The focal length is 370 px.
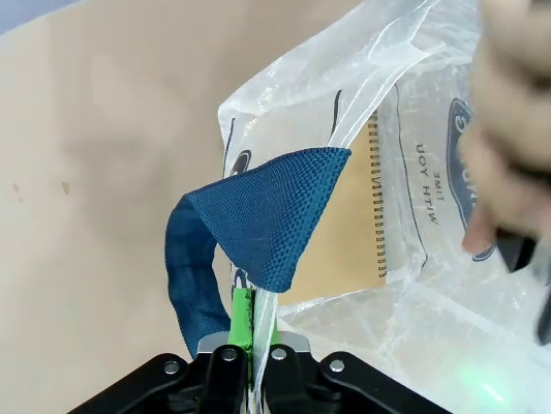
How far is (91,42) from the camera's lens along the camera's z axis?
0.335m

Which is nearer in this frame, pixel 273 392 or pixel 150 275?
pixel 273 392

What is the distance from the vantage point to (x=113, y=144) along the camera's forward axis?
34.6cm

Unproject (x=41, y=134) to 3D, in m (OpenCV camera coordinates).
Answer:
(-0.237, -0.079, 0.326)

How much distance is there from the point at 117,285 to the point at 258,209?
0.288 metres

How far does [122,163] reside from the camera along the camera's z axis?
1.145 ft

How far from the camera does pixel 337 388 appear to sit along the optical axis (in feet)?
0.326

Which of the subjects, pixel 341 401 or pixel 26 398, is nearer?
pixel 341 401

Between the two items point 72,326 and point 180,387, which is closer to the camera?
point 180,387

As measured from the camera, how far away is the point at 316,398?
103 millimetres

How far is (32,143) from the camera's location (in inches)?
12.76

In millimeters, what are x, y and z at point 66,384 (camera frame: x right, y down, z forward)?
(-233, 193, 336)

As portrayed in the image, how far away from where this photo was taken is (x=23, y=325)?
324 millimetres

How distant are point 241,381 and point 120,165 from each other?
1.003ft

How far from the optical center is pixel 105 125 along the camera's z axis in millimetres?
343

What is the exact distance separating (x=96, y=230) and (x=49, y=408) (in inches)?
8.73

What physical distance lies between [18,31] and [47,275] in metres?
0.272

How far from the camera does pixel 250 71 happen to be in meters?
0.377

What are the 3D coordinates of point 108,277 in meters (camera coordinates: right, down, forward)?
(-0.170, 0.070, 0.348)

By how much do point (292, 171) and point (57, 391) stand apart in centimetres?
39.7

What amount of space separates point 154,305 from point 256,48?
291 millimetres
